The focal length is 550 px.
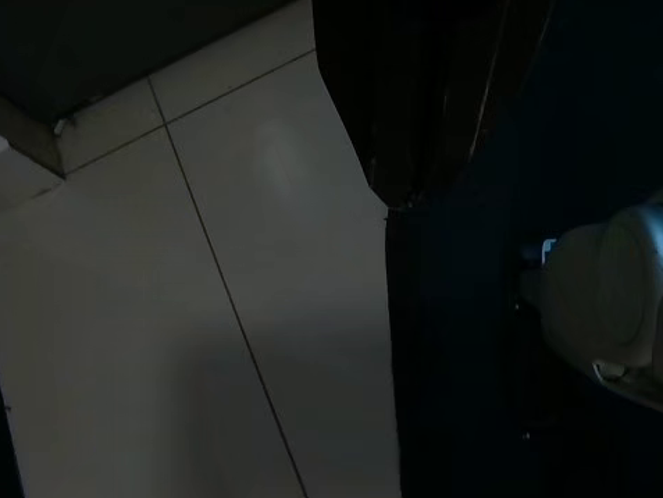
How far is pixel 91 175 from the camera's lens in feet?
2.70

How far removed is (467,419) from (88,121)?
68.6cm

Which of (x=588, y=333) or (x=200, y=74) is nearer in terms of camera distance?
(x=588, y=333)

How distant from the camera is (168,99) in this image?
32.87 inches

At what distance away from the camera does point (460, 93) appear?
69 mm

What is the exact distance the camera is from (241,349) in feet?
2.30

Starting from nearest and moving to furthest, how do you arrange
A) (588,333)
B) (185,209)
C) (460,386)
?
(588,333)
(460,386)
(185,209)

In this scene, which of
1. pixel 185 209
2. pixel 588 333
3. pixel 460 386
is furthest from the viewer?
pixel 185 209

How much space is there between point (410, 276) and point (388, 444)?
0.649 feet

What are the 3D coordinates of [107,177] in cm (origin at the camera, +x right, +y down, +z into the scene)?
(-32.1, -10.3, 81.7)

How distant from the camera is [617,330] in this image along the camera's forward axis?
11.98 inches

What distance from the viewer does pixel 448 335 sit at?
63.4 centimetres

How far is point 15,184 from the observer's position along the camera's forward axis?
31.14 inches

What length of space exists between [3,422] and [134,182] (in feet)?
1.17

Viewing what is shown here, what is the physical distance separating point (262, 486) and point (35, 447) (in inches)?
11.96

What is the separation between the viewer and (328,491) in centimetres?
62.8

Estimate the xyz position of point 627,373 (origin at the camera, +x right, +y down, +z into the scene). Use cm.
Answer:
(17.5, 7.3, 31.4)

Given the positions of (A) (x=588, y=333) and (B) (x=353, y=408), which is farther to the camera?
(B) (x=353, y=408)

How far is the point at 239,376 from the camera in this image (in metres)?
0.69

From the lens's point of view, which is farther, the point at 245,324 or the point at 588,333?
the point at 245,324

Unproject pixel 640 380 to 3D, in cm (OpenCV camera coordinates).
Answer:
(18.1, 7.7, 31.1)

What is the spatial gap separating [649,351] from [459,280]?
0.37 m

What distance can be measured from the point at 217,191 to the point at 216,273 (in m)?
0.12
